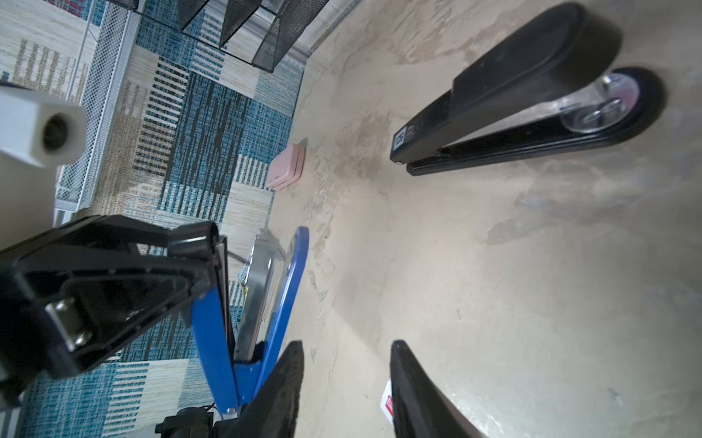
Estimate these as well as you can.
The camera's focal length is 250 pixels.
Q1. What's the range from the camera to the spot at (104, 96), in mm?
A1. 484

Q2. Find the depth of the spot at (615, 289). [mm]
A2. 116

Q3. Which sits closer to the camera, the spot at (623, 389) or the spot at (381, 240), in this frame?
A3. spot at (623, 389)

